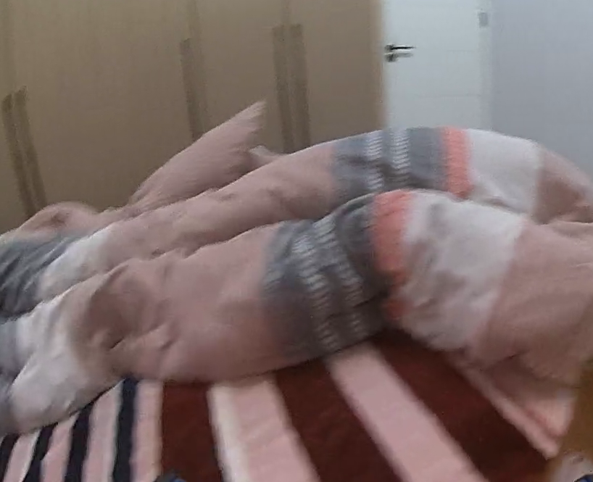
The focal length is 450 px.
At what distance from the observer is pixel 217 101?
198.1 cm

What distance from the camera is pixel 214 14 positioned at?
6.007 feet

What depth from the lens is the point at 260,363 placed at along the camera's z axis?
21.24 inches

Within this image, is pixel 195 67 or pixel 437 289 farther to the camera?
pixel 195 67

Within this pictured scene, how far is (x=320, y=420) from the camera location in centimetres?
44.8

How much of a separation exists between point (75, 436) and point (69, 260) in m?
0.282

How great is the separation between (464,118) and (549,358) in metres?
2.846

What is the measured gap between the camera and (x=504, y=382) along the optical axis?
44.7cm

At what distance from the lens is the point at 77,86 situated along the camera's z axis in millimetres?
1773

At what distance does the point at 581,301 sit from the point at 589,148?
227.0 cm

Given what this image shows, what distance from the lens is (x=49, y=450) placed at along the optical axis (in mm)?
483

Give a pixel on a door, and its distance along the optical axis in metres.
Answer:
(434, 17), 2.600 metres

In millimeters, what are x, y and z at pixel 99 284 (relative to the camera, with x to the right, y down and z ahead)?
(-287, 48, 601)

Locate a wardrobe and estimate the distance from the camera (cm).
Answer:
(150,38), 179.6 cm

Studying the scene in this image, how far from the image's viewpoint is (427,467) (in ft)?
1.166

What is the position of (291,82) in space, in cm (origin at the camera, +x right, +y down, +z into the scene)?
(-4.7, -76.2, 203.8)

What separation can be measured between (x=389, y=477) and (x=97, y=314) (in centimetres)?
46.0

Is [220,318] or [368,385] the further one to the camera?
[220,318]

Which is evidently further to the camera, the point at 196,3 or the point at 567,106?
the point at 567,106
